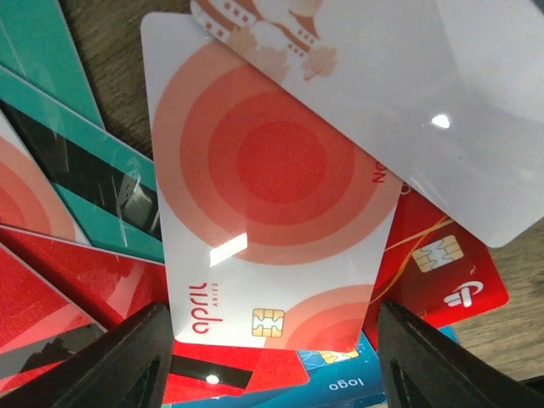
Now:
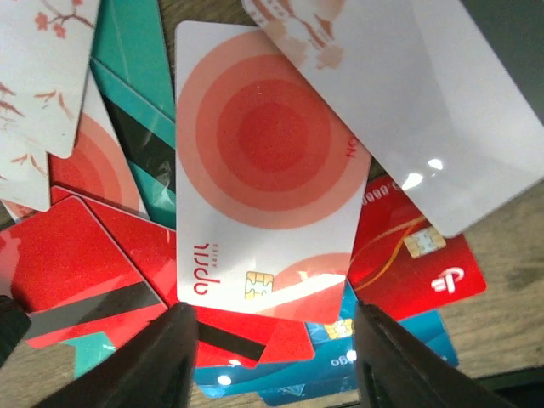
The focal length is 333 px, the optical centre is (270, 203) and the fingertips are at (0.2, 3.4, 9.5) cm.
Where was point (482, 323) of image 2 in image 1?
[501, 333]
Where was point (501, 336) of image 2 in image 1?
[523, 344]
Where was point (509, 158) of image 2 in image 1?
out of view
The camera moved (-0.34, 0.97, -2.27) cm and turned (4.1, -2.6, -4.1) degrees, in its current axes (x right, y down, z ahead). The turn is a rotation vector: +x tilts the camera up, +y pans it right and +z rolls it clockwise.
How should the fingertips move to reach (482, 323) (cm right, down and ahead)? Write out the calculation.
In image 1: (501, 333)
Lens distortion: small
With the camera's turn undone = (501, 333) rotated by (-4.1, 2.6, 4.1) degrees = (521, 384)
Shift in y = 384 - 323 = 61 px
Pixels from centre = 384 - 203 = 181 px
Depth = (focal length * move down - pixels from centre * move ahead) / shift = (333 * 0.97 - 181 * (-2.27)) / 61 = (323.01 - (-410.87)) / 61 = 733.88 / 61 = 12.0 cm
Right of the camera ≈ 7.8 cm
Down from the camera ≈ 4.4 cm
Offset = (right, down, depth) - fingertips = (7.8, 4.4, 12.0) - (0.2, 3.4, 9.5) = (7.6, 1.0, 2.5) cm
Between the fingers? no
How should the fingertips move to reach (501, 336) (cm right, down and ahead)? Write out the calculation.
In image 1: (523, 344)
Lens distortion: small
With the camera's turn undone = (523, 344) rotated by (-4.1, 2.6, 4.1) degrees = (545, 399)
Shift in y = 399 - 336 = 63 px
Pixels from centre = 399 - 203 = 196 px
Depth = (focal length * move down - pixels from centre * move ahead) / shift = (333 * 0.97 - 196 * (-2.27)) / 63 = (323.01 - (-444.92)) / 63 = 767.93 / 63 = 12.2 cm
Right of the camera = (x - centre x) * depth / focal length = (501 - 270) * 12.2 / 333 = 8.5 cm
Down from the camera = (y - centre y) * depth / focal length = (336 - 203) * 12.2 / 333 = 4.9 cm
Offset = (right, down, depth) - fingertips = (8.5, 4.9, 12.2) - (0.2, 3.4, 9.5) = (8.3, 1.5, 2.7) cm
Between the fingers? no
